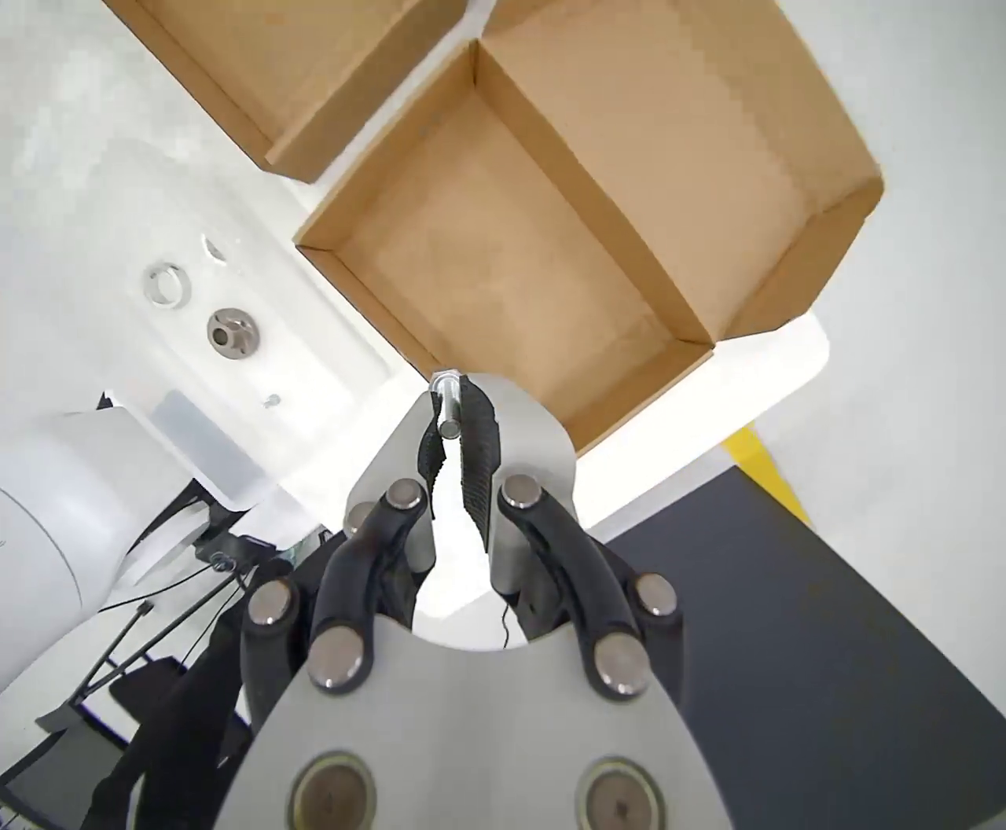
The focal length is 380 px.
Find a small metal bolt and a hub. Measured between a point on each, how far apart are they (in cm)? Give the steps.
Small metal bolt: at (449, 405), depth ≈ 12.5 cm
Hub: at (230, 333), depth ≈ 38.9 cm
Difference in the image plane ≈ 26.0 cm
Depth difference = 38.9 - 12.5 = 26.4 cm
Total distance = √(difference in the image plane² + depth difference²) = √(26.0² + 26.4²) = 37.1 cm
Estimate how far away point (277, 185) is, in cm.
36.3
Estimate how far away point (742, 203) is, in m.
0.335
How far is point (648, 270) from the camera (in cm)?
32.4
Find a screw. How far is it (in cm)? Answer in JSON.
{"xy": [270, 402], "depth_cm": 43.3}
